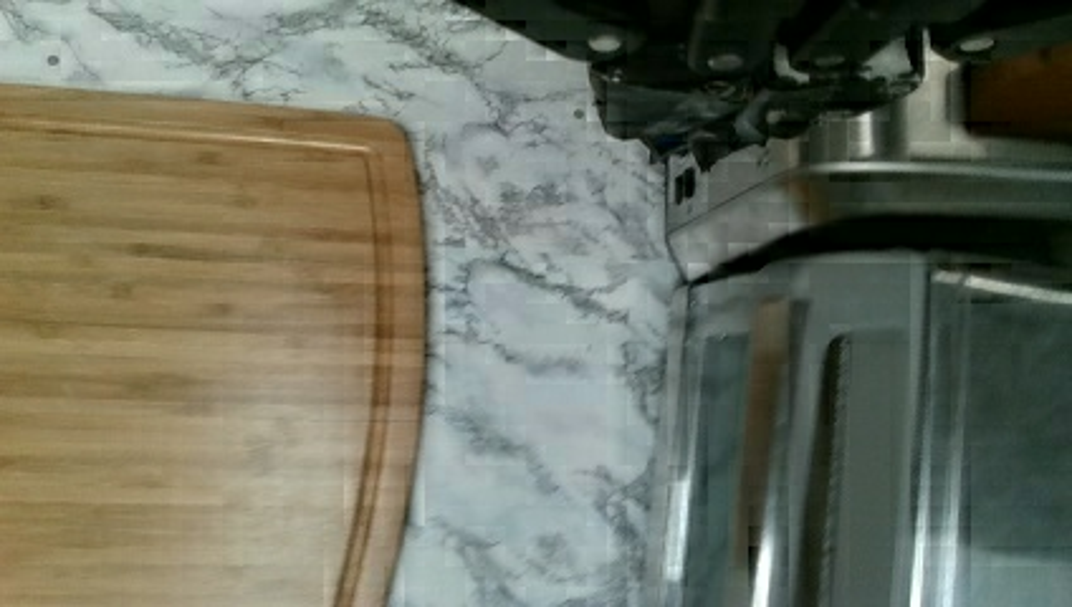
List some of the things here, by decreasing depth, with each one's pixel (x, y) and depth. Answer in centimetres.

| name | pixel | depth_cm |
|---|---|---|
| wooden cutting board | [213, 314] | 40.7 |
| silver toaster oven | [868, 403] | 26.6 |

